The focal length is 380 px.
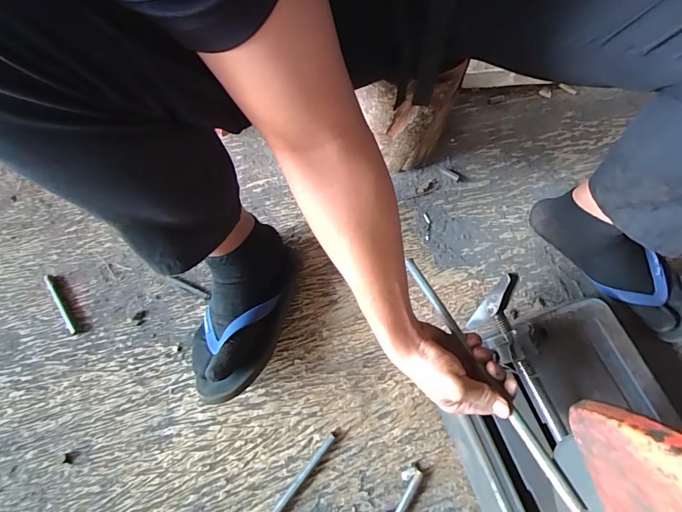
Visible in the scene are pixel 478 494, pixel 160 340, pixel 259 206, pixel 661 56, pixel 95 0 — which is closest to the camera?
pixel 95 0

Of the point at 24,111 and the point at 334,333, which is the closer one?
the point at 24,111

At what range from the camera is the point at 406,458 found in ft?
1.699

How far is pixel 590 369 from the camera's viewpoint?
48.6 centimetres

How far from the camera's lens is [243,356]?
0.500m

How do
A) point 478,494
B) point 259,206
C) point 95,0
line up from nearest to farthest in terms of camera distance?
point 95,0, point 478,494, point 259,206

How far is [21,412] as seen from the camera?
1.807 ft

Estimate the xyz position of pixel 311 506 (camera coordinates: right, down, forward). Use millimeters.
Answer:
(-37, 320, 506)

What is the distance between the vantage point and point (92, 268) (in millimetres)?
610

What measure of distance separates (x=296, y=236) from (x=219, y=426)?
296 mm

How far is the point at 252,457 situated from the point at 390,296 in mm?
328

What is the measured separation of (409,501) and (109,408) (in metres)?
0.426

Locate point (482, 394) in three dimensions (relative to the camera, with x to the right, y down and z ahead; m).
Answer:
(0.137, 0.133, 0.371)

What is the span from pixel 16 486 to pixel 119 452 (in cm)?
13.2

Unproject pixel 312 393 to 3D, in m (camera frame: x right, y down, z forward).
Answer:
(-0.039, 0.193, 0.548)

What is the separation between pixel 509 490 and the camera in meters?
0.444

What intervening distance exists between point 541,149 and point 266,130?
58.2cm

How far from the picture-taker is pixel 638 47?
0.963 feet

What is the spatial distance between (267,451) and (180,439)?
0.395 feet

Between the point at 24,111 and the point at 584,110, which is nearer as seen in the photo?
the point at 24,111

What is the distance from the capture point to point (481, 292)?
588 millimetres

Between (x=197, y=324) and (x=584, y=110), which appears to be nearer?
(x=197, y=324)

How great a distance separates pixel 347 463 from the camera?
20.43 inches
